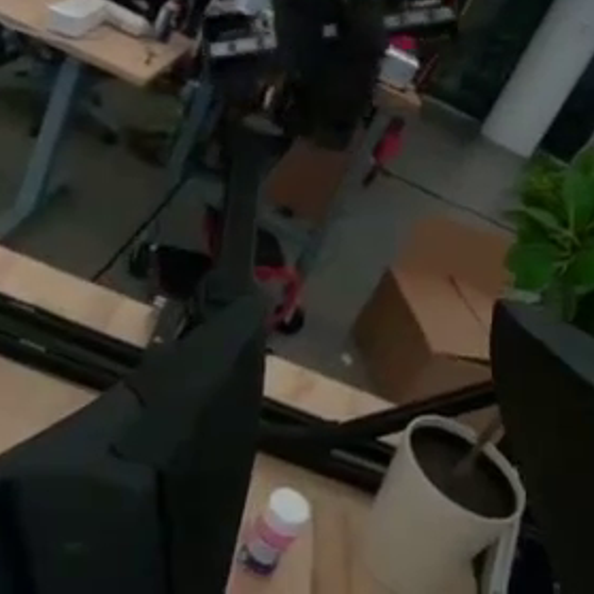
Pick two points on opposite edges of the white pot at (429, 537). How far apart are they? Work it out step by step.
Physical size ≈ 11.8 cm
Edges: (382, 488), (499, 538)
Size in pixels = sqrt((499 - 382)^2 + (538 - 488)^2) = 127 px
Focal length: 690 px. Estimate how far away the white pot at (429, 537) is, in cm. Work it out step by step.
Distance from the camera = focal length * physical size / size in pixels = 690 * 11.8 / 127 = 64.1 cm
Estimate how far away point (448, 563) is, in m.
0.663
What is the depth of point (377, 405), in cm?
95.4
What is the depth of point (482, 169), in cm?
520.6
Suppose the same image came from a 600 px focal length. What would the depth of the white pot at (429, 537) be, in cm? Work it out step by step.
Distance from the camera = focal length * physical size / size in pixels = 600 * 11.8 / 127 = 55.7 cm
